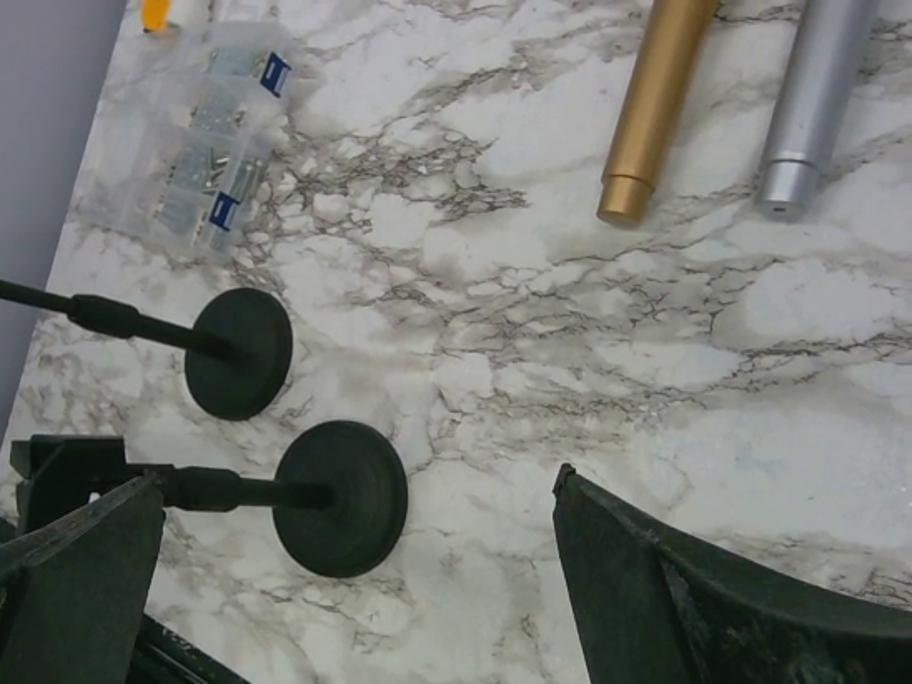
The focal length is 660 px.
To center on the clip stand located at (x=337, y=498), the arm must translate left.
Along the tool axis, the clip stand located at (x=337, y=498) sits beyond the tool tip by 15.7 cm.
